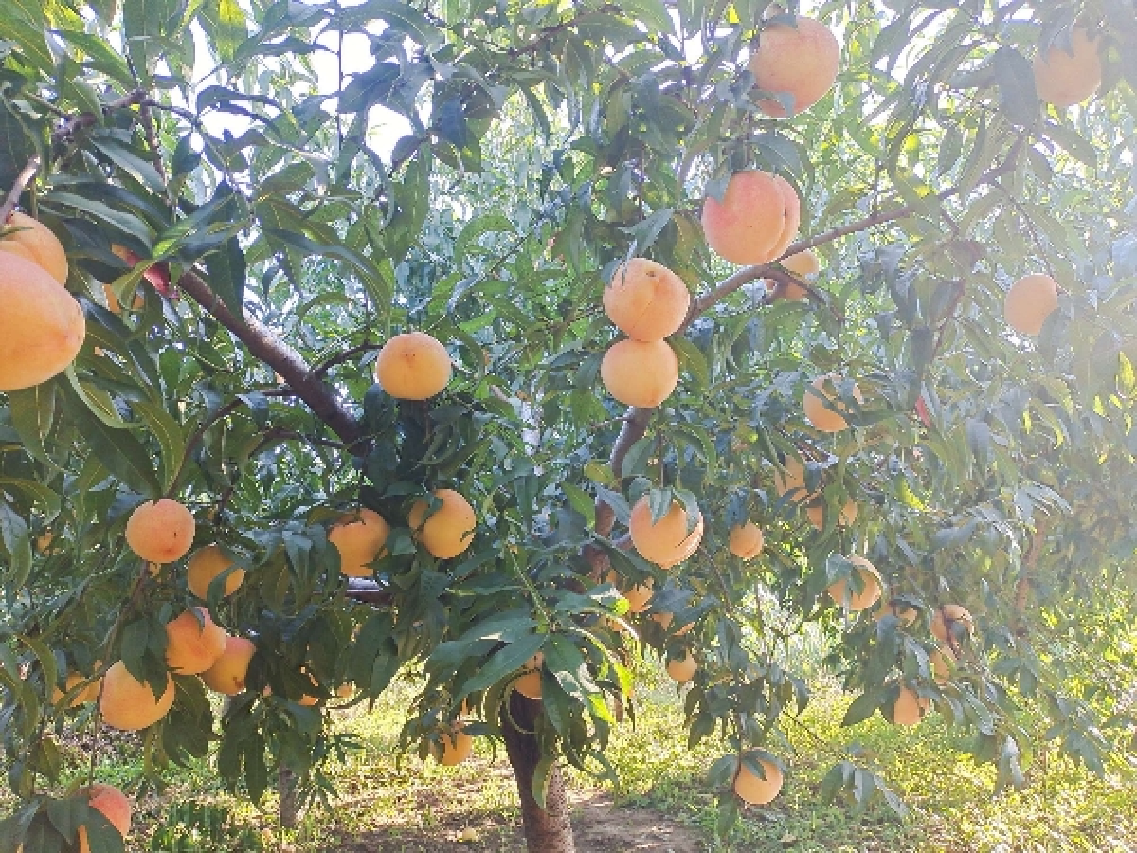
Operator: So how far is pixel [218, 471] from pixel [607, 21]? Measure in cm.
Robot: Close to 60.2 cm.
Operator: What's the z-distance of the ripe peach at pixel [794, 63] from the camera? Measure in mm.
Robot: I'd estimate 924 mm.
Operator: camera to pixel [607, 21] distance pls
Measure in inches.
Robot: Close to 40.0 in.
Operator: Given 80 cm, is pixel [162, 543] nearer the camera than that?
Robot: No
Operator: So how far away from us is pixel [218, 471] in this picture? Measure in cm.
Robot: Depth: 122.1 cm.
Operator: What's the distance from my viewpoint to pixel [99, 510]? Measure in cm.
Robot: Looks like 115.4 cm.
